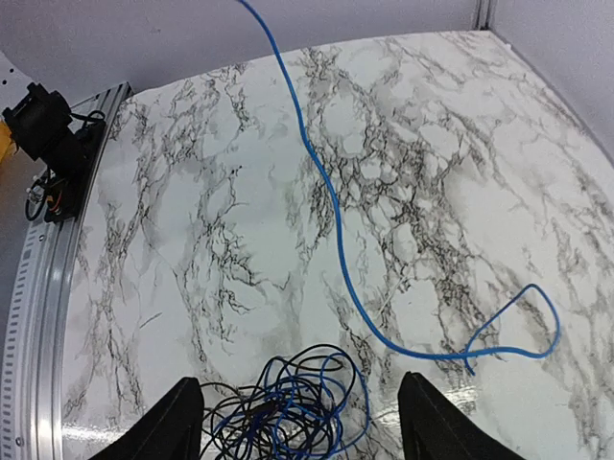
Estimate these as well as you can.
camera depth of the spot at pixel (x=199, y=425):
9.3 cm
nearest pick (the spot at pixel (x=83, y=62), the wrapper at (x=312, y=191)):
Not visible
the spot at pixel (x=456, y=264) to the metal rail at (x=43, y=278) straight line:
47.6 cm
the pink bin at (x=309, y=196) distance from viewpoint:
Not found
